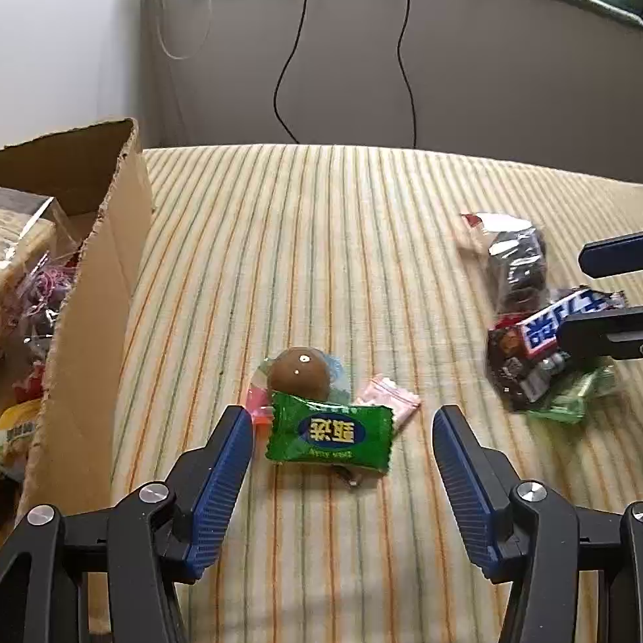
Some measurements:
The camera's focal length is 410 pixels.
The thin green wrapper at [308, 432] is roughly two centimetres across.
